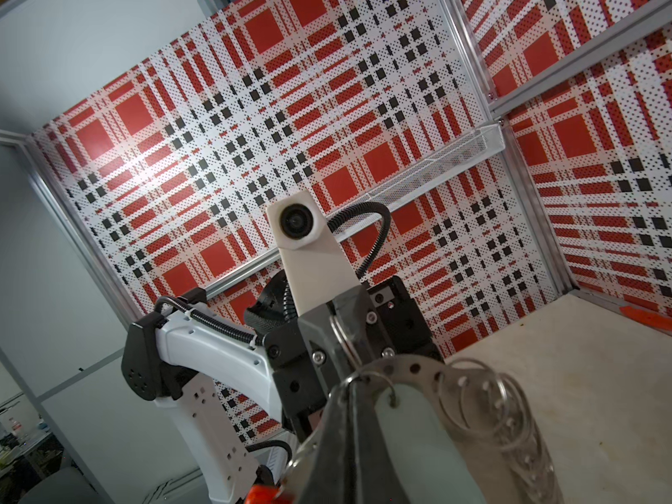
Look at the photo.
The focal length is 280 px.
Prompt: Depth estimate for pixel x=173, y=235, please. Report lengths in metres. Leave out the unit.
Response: 0.749

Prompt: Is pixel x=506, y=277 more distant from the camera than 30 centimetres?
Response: yes

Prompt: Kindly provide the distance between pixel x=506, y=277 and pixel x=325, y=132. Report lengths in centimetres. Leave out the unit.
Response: 58.9

